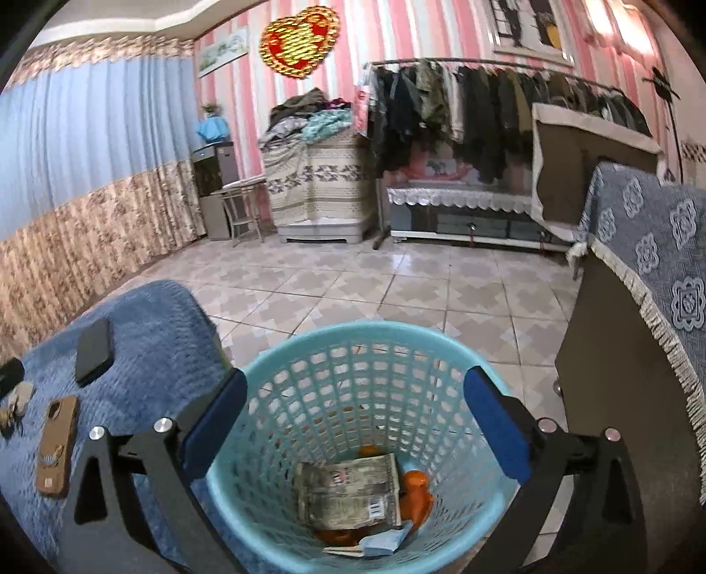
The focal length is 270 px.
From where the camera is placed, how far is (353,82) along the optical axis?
1781mm

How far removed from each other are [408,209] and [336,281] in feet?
2.574

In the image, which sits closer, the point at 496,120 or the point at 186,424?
the point at 186,424

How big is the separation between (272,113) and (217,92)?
4.207 feet

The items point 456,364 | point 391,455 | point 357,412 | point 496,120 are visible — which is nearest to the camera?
point 456,364

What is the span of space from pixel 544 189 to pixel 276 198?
1884 mm

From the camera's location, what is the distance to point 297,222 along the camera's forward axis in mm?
2047

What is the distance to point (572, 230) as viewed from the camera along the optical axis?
4.119 ft

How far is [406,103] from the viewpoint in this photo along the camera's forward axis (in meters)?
1.385

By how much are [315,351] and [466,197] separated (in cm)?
171.4

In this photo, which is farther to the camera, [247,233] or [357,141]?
[247,233]

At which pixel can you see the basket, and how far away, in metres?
(283,366), 0.264 metres

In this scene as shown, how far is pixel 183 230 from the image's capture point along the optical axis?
2.505 meters

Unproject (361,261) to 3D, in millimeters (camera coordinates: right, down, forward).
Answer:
(44, -179, 1723)

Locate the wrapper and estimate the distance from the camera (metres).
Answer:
(347, 489), 0.263 metres

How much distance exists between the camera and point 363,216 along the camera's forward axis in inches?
77.71

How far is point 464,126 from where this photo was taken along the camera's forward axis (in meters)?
1.307

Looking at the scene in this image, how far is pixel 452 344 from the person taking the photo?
0.248 meters

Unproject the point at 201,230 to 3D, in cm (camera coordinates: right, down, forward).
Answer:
(-175.2, -67.5, 271.1)
